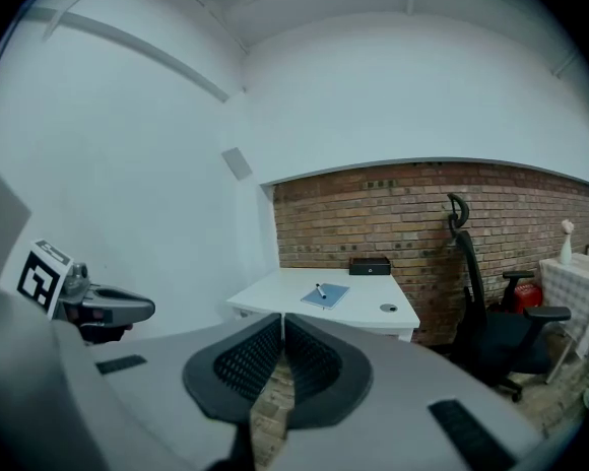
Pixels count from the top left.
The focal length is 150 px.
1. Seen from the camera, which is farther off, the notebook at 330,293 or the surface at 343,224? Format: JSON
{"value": "surface at 343,224"}
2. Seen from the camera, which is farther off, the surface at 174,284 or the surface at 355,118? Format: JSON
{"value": "surface at 355,118"}
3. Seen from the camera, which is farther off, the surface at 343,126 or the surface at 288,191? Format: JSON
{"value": "surface at 288,191"}
